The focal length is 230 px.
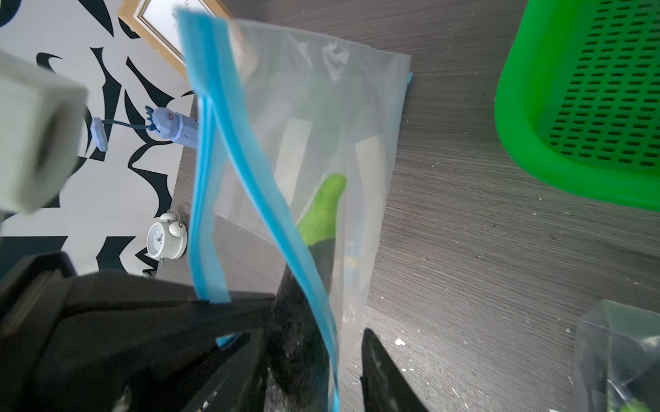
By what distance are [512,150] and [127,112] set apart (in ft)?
2.319

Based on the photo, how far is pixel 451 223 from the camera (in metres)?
0.255

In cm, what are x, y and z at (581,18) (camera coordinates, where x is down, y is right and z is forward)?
(-15.6, 23.4, 20.5)

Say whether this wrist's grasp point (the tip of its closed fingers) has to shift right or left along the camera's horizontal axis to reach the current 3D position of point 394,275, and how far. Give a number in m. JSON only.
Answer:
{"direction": "right", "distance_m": 0.093}

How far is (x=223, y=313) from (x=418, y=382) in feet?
0.871

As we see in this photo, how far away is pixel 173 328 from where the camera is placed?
0.282 feet

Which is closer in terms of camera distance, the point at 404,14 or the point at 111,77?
the point at 404,14

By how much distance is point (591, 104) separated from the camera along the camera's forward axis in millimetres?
200

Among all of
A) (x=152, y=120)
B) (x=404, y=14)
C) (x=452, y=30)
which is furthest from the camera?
(x=152, y=120)

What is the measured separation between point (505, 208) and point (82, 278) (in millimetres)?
316

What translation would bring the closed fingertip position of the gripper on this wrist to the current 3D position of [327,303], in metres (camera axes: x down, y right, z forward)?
(-0.013, 0.003, 0.002)

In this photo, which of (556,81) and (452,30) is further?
(452,30)

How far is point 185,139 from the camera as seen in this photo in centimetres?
50.4

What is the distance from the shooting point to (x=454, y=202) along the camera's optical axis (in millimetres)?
255

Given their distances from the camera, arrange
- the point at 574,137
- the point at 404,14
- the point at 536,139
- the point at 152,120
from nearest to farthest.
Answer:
the point at 536,139
the point at 574,137
the point at 404,14
the point at 152,120

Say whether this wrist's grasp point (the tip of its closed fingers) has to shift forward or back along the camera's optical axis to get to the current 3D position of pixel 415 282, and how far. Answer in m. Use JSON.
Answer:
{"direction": "forward", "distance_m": 0.175}

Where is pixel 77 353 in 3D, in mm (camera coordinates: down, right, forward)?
(43, -76, 73)

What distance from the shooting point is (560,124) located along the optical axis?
0.690 feet

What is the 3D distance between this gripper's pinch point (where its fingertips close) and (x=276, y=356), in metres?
0.024

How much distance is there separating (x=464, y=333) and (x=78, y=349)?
295mm

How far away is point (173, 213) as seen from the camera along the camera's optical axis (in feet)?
1.873

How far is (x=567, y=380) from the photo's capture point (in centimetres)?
19.9

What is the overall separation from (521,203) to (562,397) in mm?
159

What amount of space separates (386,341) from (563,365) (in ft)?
0.509

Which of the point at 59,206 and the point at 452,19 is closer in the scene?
the point at 452,19

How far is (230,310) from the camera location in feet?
0.328

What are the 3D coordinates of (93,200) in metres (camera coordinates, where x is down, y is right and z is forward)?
(-0.016, -0.511, 0.526)
